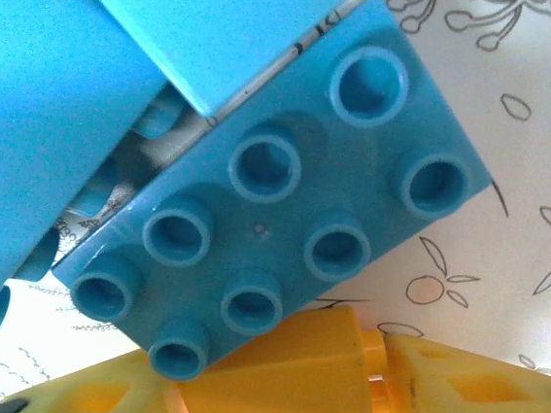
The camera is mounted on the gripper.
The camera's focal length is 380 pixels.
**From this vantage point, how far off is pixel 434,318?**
Depth: 8.7 cm.

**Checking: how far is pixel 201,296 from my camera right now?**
I'd estimate 6.1 cm.

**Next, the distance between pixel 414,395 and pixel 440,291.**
Somewhere around 2.4 cm.

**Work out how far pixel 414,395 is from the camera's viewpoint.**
It's about 7.1 cm away.

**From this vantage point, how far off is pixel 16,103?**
3.8 cm, roughly.

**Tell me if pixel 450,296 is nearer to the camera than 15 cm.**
Yes

